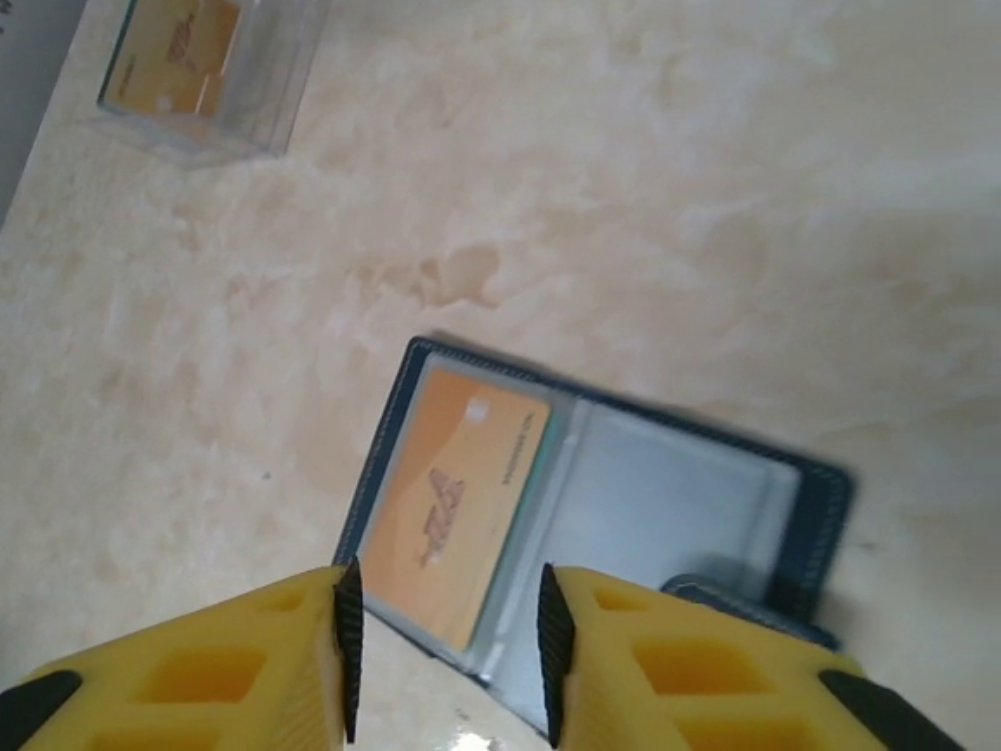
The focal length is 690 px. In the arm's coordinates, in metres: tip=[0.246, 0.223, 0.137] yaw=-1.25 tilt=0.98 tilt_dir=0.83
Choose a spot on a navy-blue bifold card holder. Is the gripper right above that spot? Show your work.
Navy-blue bifold card holder: pixel (644, 495)
Going straight down, the gripper lands at: (700, 596)
Offset right in the image ≈ -0.015 m
Offset up in the image ≈ 0.028 m
Image right, in the arm's axes = (cos(yaw), sin(yaw)) = (cos(-1.25), sin(-1.25)) = (0.315, -0.949)
Image up, in the arm's axes = (-sin(yaw), cos(yaw)) = (0.949, 0.315)
Move = offset right * image right + offset up * image up = -0.015 * (0.315, -0.949) + 0.028 * (0.949, 0.315) = (0.022, 0.023) m
Goal = tip + move = (0.246, 0.223) + (0.022, 0.023) = (0.268, 0.246) m
Length of the move = sqrt(0.022^2 + 0.023^2) = 0.032 m
Lined up (within 0.02 m)? 0.032 >= 0.02, so no
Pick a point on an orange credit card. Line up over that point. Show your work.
Orange credit card: pixel (448, 503)
Going straight down, the gripper lands at: (700, 596)
Offset right in the image ≈ -0.085 m
Offset up in the image ≈ 0.032 m
Image right, in the arm's axes = (cos(yaw), sin(yaw)) = (cos(-1.25), sin(-1.25)) = (0.315, -0.949)
Image up, in the arm's axes = (-sin(yaw), cos(yaw)) = (0.949, 0.315)
Move = offset right * image right + offset up * image up = -0.085 * (0.315, -0.949) + 0.032 * (0.949, 0.315) = (0.004, 0.091) m
Goal = tip + move = (0.246, 0.223) + (0.004, 0.091) = (0.250, 0.314) m
Length of the move = sqrt(0.004^2 + 0.091^2) = 0.091 m
Lined up before moving (within 0.02 m)? 0.091 >= 0.02, so no
